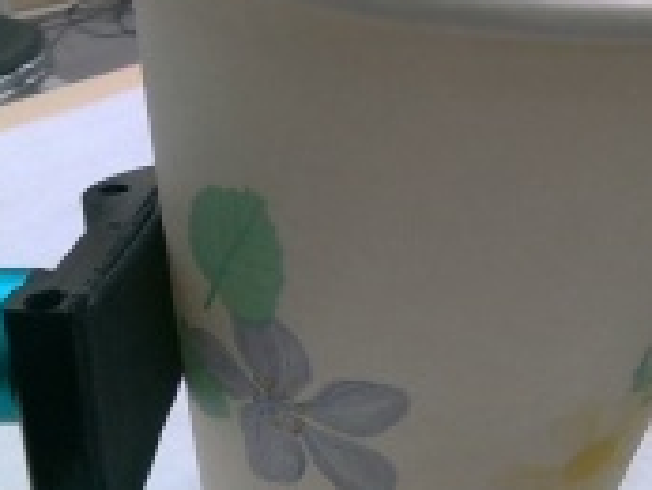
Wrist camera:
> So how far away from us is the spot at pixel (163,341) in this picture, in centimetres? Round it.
9 cm
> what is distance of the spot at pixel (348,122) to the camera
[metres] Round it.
0.05 m
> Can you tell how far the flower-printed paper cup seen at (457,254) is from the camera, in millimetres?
59 mm
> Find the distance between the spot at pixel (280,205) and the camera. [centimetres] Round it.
6 cm
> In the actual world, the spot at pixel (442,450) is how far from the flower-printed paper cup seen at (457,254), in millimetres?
21 mm
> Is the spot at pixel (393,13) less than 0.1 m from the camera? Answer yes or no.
yes
